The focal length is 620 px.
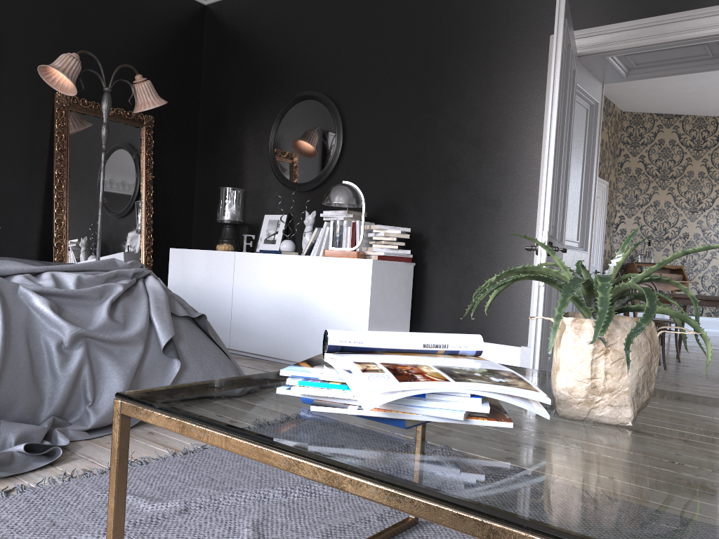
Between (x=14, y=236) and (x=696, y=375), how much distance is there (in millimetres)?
6331

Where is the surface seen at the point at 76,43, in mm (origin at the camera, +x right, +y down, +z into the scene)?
(-2551, -2150, 5619)

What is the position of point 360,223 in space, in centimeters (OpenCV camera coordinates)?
(1, -46, 495)

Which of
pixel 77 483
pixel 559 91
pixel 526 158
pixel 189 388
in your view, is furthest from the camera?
pixel 526 158

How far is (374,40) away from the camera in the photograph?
531 centimetres

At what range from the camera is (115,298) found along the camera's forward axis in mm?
3094

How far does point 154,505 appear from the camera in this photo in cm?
200

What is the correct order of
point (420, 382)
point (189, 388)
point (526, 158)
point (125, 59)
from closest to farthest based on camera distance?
point (420, 382) < point (189, 388) < point (526, 158) < point (125, 59)

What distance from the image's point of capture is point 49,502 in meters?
2.00

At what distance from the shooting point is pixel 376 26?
5302 millimetres

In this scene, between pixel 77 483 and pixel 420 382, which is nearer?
pixel 420 382

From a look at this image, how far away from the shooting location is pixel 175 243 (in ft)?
21.6

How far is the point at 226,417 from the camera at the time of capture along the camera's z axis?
3.34 feet

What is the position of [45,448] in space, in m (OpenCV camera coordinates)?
(-1.21, 0.64, 2.41)

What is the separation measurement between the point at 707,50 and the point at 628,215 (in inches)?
297

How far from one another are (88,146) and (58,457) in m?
4.07

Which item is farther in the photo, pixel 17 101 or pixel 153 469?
pixel 17 101

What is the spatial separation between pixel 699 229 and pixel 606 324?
11.6m

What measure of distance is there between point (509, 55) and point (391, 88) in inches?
41.2

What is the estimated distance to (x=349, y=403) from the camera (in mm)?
1013

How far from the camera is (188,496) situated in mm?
2123

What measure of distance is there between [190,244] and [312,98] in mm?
2176

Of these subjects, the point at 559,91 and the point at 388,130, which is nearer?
the point at 559,91
